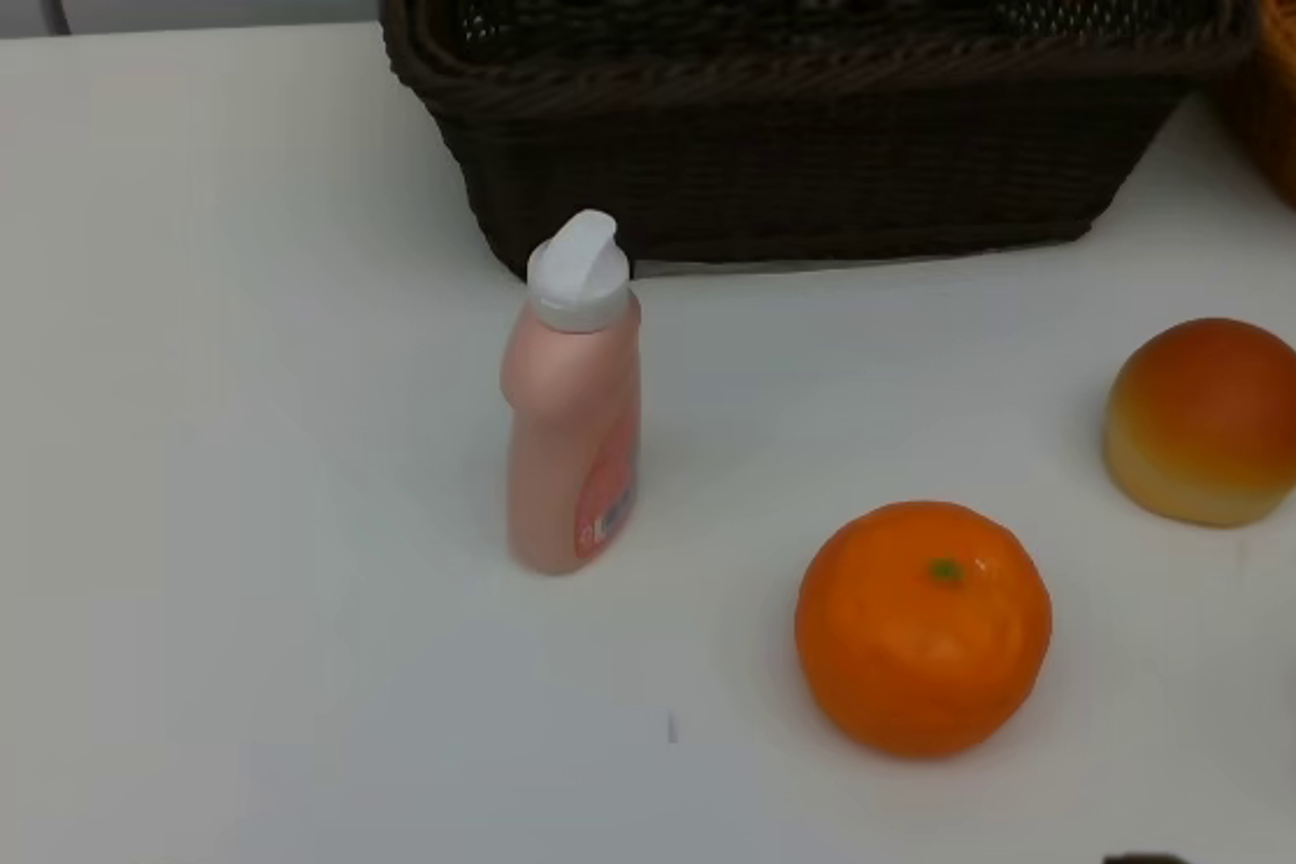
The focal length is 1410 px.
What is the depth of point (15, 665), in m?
0.43
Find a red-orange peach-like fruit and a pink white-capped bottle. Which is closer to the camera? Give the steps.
Red-orange peach-like fruit: at (1215, 423), depth: about 44.7 cm
Pink white-capped bottle: at (572, 407), depth: about 39.6 cm
Depths: 39.6 < 44.7
Closer to the camera: pink white-capped bottle
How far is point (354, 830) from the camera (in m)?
0.40
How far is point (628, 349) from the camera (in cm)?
40.2
